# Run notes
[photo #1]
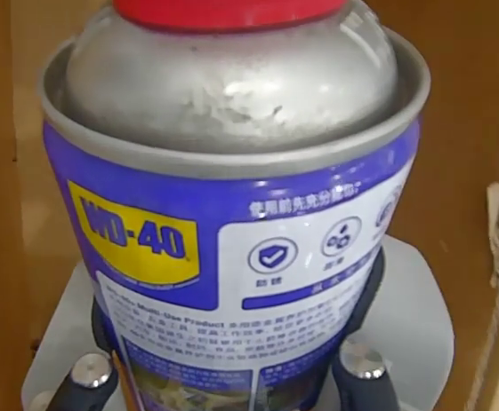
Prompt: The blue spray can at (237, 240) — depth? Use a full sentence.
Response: The depth at the blue spray can at (237, 240) is 6.3 centimetres.

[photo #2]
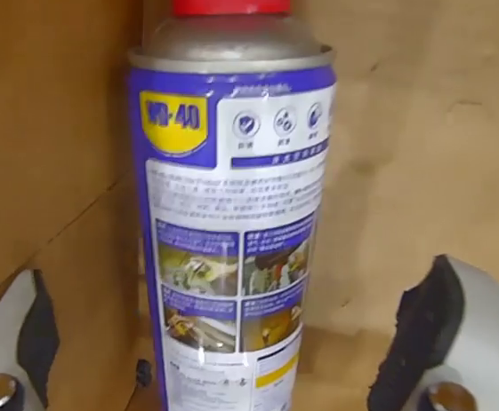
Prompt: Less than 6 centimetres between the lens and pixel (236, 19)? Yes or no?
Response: no

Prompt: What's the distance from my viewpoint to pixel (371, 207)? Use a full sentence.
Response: The distance between the camera and pixel (371, 207) comes out to 18.1 centimetres.

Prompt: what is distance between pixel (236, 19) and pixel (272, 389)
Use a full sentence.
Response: The actual distance between pixel (236, 19) and pixel (272, 389) is close to 13.4 centimetres.

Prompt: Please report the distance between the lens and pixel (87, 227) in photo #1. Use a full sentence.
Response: The photo places pixel (87, 227) in photo #1 at a depth of 7.3 centimetres.

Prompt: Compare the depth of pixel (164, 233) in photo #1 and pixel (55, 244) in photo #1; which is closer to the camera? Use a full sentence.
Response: The nearer to the camera, of pixel (164, 233) in photo #1 and pixel (55, 244) in photo #1, is pixel (164, 233) in photo #1.

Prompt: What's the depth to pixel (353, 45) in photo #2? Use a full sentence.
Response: In camera coordinates, pixel (353, 45) in photo #2 has a depth of 15.9 centimetres.

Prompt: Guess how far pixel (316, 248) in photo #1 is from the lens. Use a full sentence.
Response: Relative to the camera, pixel (316, 248) in photo #1 sits at a depth of 6.9 centimetres.

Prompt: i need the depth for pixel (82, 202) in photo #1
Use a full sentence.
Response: The estimated depth of pixel (82, 202) in photo #1 from the camera is 6.9 centimetres.

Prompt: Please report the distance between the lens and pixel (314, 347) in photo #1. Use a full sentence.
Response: The distance between the camera and pixel (314, 347) in photo #1 comes out to 8.7 centimetres.

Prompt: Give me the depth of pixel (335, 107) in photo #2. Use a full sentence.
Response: The distance from the camera to pixel (335, 107) in photo #2 is 16.8 centimetres.

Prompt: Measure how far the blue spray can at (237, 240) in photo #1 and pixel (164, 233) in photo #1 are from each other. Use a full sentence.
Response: Measured in 3D, the distance from the blue spray can at (237, 240) in photo #1 to pixel (164, 233) in photo #1 is 1.1 centimetres.

